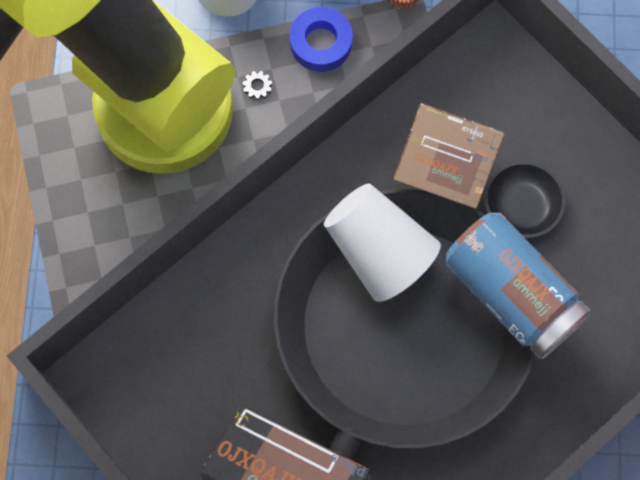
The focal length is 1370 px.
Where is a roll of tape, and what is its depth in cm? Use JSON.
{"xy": [328, 23], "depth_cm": 135.2}
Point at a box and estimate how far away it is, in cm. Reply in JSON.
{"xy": [448, 156], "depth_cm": 123.7}
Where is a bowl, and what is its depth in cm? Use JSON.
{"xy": [526, 197], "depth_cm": 130.9}
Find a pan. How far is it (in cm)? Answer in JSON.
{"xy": [397, 344], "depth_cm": 126.8}
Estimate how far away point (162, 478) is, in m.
1.237
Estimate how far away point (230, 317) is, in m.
1.280
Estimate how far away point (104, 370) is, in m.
1.265
